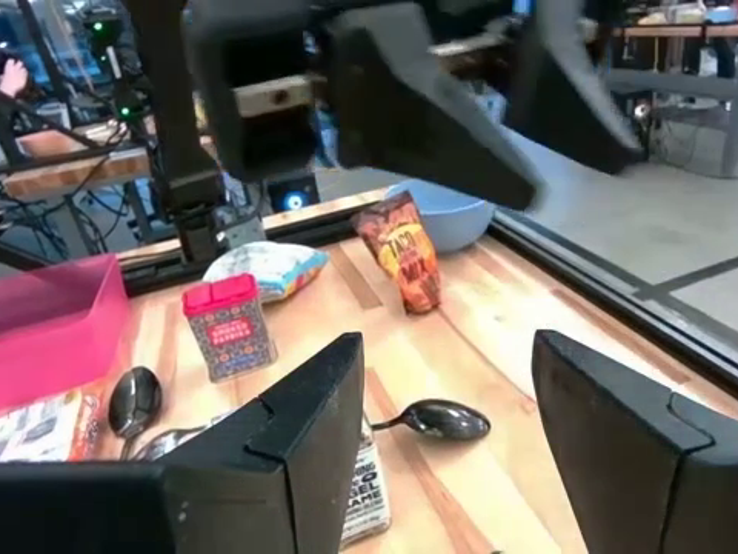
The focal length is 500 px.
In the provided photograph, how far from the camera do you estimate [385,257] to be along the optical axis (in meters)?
0.506

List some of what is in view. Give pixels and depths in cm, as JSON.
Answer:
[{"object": "orange packet", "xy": [406, 254], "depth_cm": 51.4}]

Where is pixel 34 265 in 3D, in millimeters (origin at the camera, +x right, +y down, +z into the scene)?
(-401, -14, 634)

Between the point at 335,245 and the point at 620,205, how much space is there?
2559 millimetres

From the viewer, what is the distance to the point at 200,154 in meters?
0.603

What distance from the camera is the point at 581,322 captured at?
0.466m

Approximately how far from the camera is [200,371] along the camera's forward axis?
19.97 inches

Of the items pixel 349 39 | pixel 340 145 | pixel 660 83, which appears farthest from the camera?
pixel 660 83

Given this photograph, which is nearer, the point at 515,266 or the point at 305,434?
the point at 305,434

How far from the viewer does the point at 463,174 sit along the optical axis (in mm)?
159

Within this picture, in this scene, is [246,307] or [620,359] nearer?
[620,359]

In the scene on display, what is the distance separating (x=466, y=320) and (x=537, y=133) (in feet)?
1.068

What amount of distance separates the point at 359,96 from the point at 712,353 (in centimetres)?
36.5

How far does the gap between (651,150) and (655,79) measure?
480mm

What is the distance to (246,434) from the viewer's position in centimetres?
6.5

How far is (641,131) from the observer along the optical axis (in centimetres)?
314.0

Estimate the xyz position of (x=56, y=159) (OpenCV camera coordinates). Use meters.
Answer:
(-0.944, -0.358, 1.588)

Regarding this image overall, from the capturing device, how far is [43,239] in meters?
1.705
